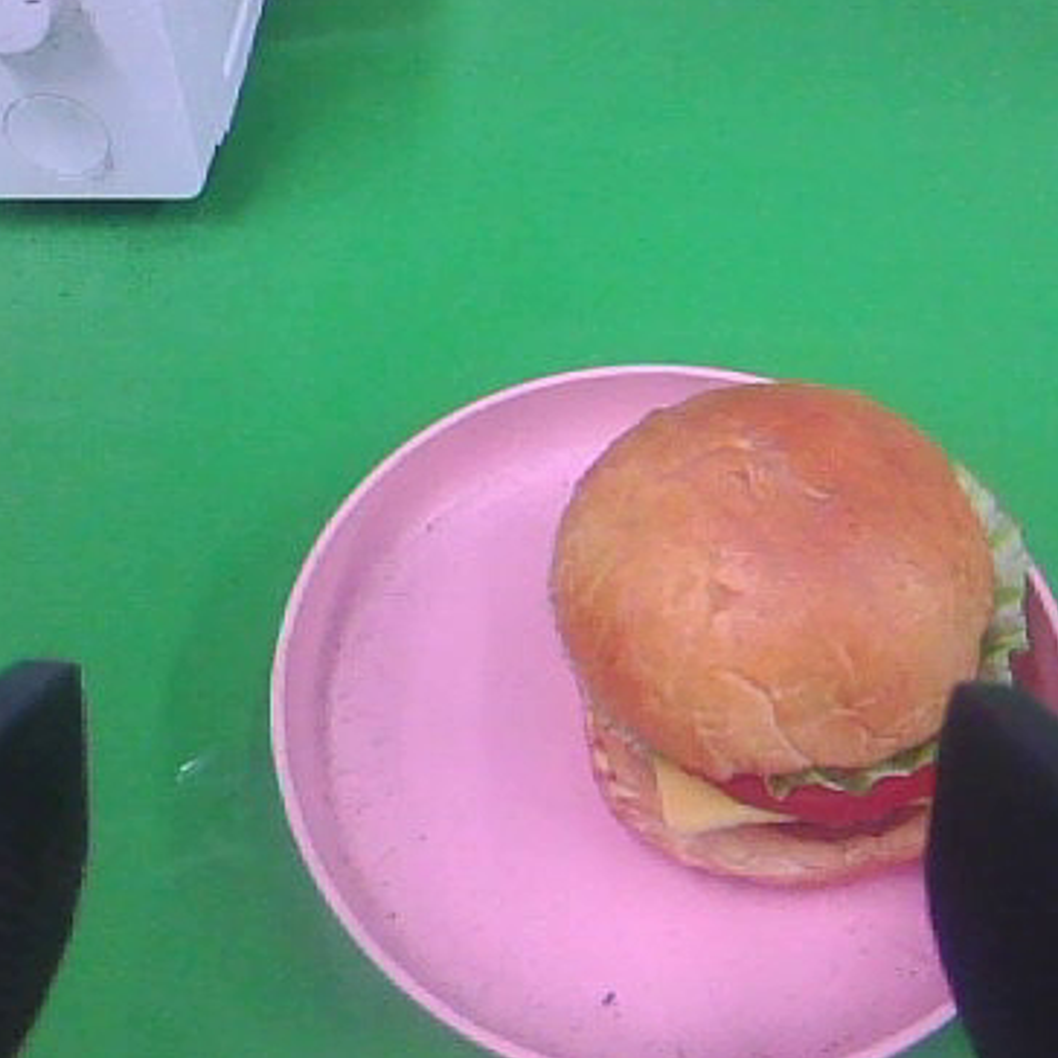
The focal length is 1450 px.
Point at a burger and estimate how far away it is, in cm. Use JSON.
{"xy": [777, 620], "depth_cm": 30.7}
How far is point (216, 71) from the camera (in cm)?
53.7
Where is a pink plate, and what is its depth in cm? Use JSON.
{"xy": [440, 797], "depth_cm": 37.9}
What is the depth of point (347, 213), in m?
0.546
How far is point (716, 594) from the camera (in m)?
0.310
